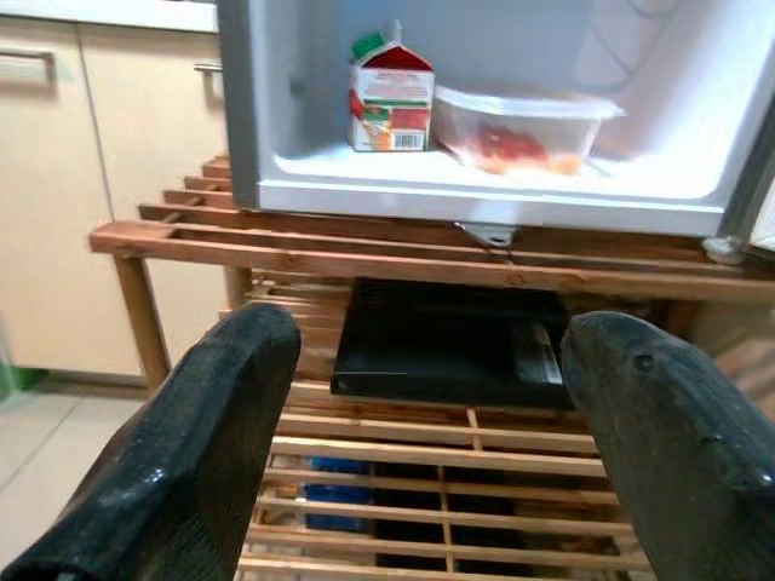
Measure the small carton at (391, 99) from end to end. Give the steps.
True size ≈ 10.1 cm
Endpoints: (391, 32), (391, 151)
Size in the image = 151 - 32 = 119 px
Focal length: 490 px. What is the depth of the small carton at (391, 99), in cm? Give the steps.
Depth = focal length × true size / size in the image = 490 × 10.1 / 119 = 41.6 cm
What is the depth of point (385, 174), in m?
0.397
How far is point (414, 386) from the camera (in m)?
0.473
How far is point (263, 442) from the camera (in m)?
0.083
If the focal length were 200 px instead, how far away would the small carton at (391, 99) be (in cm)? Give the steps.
Depth = focal length × true size / size in the image = 200 × 10.1 / 119 = 17.0 cm
